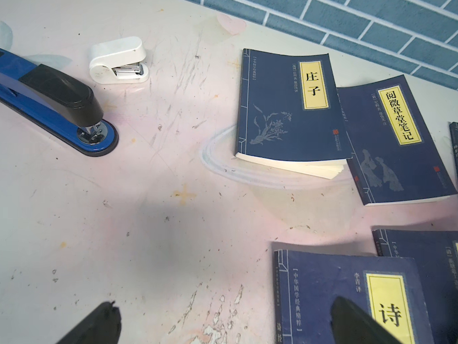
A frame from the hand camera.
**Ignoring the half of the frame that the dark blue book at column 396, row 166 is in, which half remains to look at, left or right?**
left

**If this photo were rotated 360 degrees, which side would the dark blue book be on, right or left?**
right

